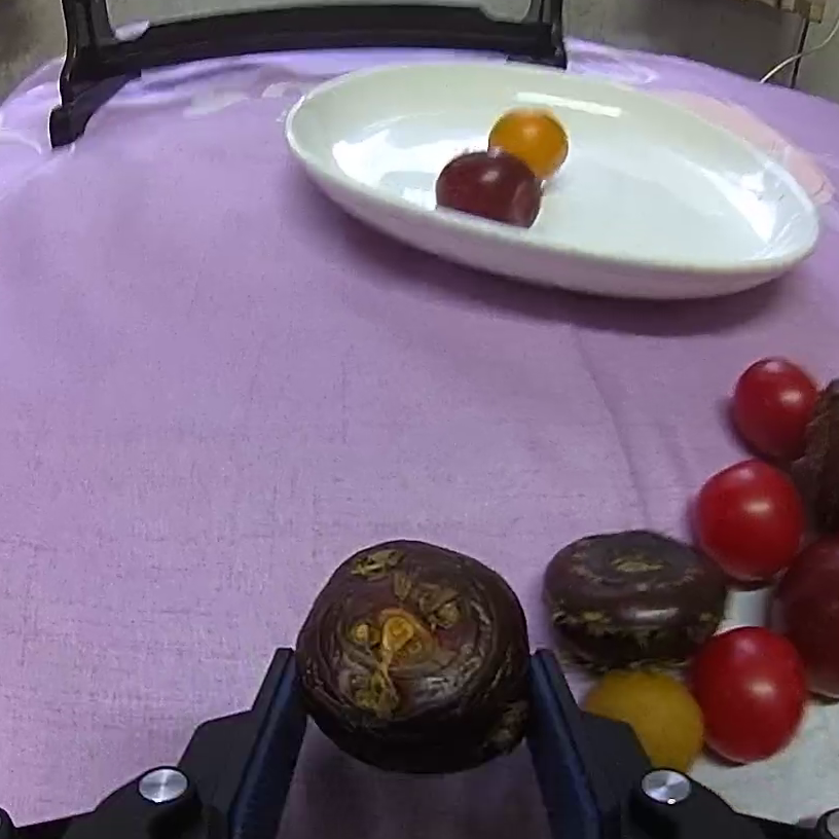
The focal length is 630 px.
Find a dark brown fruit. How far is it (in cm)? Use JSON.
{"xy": [412, 649], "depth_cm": 10.5}
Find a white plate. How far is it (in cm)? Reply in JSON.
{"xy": [658, 203], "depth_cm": 27.2}
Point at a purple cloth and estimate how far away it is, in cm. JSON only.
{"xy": [59, 449], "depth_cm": 16.6}
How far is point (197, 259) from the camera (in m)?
0.23
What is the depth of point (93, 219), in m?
0.24
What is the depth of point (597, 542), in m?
0.14
